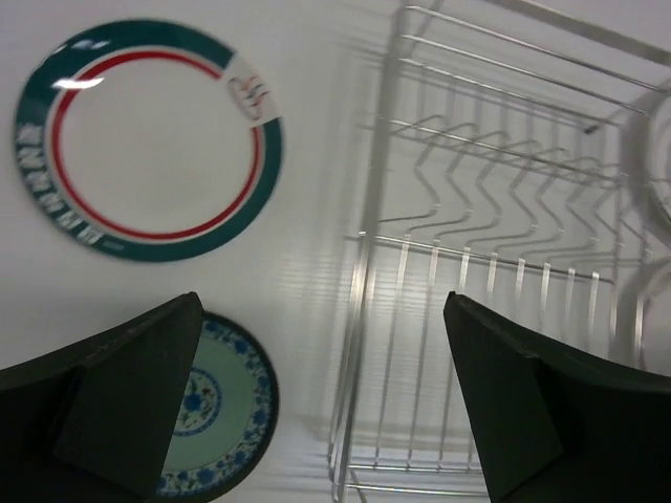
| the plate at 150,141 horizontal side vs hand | left |
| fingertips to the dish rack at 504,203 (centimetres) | 33.0 |
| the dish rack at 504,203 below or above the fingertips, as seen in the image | above |
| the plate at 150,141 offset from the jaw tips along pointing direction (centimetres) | 20.4 |
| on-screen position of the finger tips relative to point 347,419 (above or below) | above |
